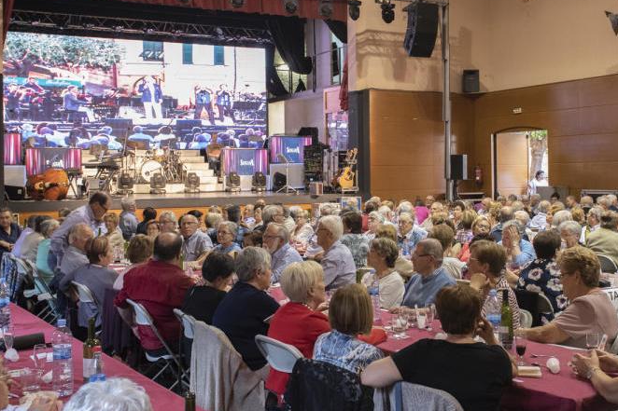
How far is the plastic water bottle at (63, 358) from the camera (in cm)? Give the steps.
Edges: (61, 319), (63, 397)
Physical size ≈ 32.6 cm
Size in the image = √((63 − 61)² + (397 − 319)²) = 78 px
Focal length ≈ 730 px
Distance from the camera = focal length × physical size ÷ size in the image = 730 × 32.6 ÷ 78 = 305.1 cm
